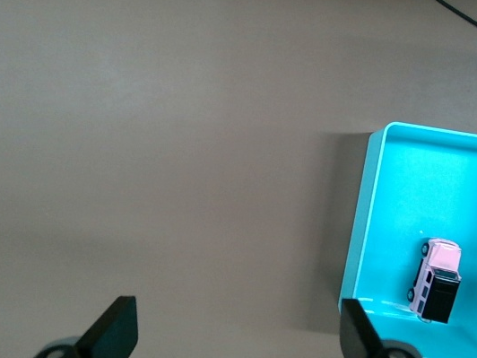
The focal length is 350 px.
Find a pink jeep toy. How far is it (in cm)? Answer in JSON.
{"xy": [430, 297], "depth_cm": 53.1}
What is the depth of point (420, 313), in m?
0.54
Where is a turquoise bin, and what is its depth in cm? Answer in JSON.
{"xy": [471, 189], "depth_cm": 55.7}
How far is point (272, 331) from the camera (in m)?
0.59
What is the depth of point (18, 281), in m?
0.59
